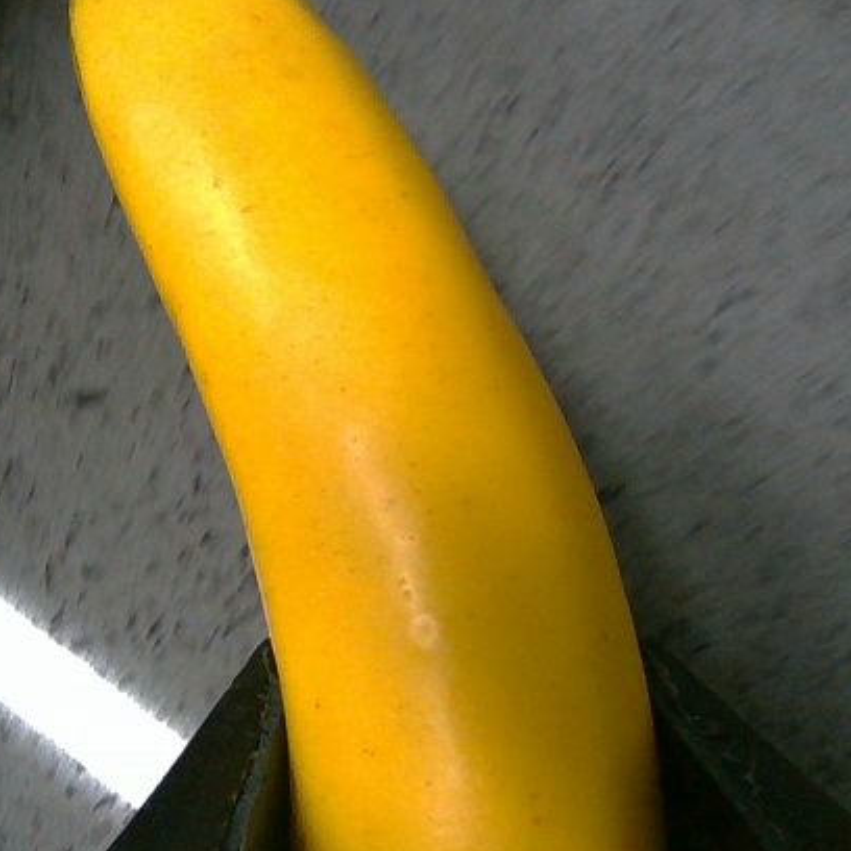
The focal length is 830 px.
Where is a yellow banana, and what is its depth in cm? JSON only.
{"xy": [357, 418], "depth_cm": 7.6}
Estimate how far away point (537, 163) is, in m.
0.148
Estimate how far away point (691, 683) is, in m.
0.085
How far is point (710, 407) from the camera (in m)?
0.135
